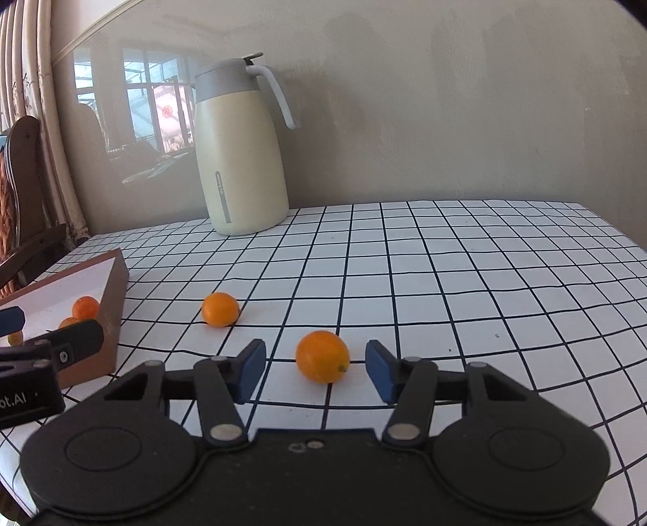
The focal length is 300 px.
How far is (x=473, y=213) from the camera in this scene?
421mm

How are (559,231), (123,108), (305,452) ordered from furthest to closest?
(123,108) → (559,231) → (305,452)

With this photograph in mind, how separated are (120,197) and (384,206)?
610 mm

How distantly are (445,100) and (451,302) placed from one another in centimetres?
37.6

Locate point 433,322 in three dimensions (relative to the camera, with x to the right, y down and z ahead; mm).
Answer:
(95, 38, 230)

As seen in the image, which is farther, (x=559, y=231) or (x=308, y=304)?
(x=559, y=231)

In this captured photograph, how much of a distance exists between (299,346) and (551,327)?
20.8cm

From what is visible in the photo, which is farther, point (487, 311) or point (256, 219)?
point (256, 219)

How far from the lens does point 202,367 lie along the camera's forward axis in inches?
3.37

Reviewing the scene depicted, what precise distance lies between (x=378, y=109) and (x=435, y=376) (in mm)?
486

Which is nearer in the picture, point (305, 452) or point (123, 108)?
point (305, 452)

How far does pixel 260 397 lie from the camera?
189mm

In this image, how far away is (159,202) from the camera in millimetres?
600

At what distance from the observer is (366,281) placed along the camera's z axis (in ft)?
0.979

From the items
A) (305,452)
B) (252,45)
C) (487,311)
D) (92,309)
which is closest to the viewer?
(305,452)

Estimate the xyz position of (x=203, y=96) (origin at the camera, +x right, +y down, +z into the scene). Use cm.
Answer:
(-16.3, -25.9, 36.1)

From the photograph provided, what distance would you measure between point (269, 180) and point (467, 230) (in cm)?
29.2

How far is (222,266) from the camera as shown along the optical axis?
14.64 inches

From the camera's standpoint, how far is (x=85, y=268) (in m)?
0.343

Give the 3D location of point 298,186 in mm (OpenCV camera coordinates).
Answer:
(-32, -163, 537)

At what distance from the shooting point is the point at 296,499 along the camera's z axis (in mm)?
40

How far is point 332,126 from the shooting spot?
1.560 ft

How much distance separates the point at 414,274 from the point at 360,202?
272mm
